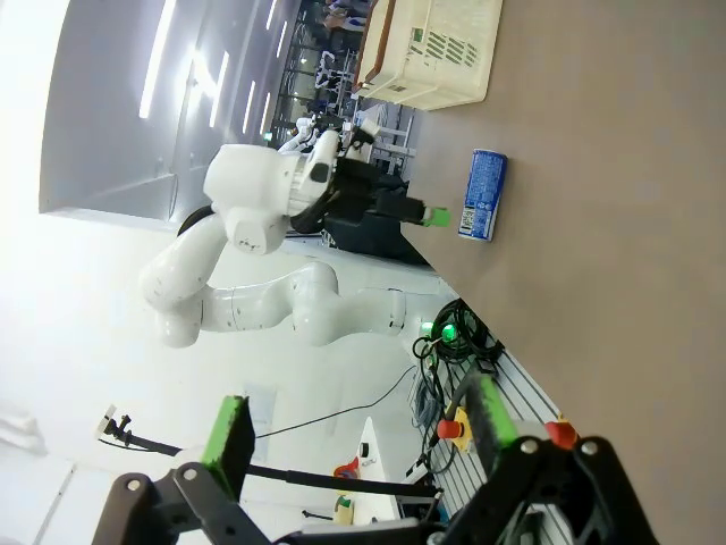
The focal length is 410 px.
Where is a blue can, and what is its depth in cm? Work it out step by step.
Position in the image: (488, 170)
Edges: (474, 238), (491, 151)
Apparent size = √((491 - 474)² + (238 - 151)²) = 89 px
True size ≈ 13.2 cm
Distance from the camera = focal length × true size / apparent size = 410 × 13.2 / 89 = 60.8 cm
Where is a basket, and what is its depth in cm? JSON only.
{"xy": [427, 51], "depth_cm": 62.2}
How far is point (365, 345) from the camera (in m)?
1.982
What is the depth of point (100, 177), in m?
2.199
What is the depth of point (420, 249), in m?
0.927
